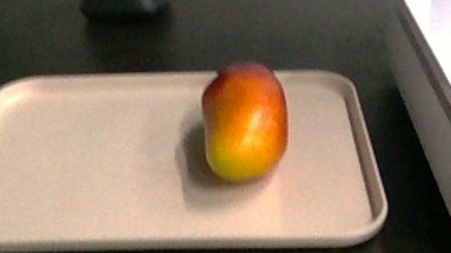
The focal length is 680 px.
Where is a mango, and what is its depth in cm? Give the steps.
Location: (243, 123)
Edges: (204, 126), (289, 121)
Size in the image = √((289 - 204)² + (126 - 121)²) = 85 px
Real size ≈ 5.8 cm
Depth = focal length · real size / size in the image = 680 · 5.8 / 85 = 46.4 cm
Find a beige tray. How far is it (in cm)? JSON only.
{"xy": [49, 190], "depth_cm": 46.6}
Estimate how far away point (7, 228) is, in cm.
43.2
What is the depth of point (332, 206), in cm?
43.9
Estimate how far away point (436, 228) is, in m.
0.420
